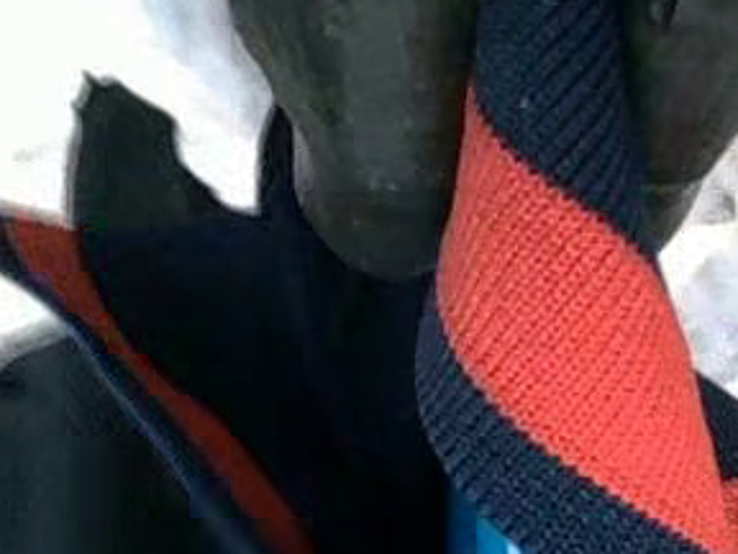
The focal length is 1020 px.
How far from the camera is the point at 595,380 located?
0.193ft

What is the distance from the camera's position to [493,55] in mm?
59

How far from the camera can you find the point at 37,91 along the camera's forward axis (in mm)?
826

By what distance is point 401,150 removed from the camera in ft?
0.226

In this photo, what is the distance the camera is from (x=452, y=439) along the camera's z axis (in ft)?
0.201

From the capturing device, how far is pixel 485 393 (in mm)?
60

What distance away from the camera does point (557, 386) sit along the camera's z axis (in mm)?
59

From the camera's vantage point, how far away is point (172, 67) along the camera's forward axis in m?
0.820

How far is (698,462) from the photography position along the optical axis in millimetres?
64

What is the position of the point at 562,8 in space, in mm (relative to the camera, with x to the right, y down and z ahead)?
(11, -15, 57)

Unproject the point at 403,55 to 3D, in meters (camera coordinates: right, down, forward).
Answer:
(0.002, -0.013, 0.062)

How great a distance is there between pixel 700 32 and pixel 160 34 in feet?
2.574

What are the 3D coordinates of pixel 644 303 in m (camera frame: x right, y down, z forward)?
(0.017, 0.002, 0.060)
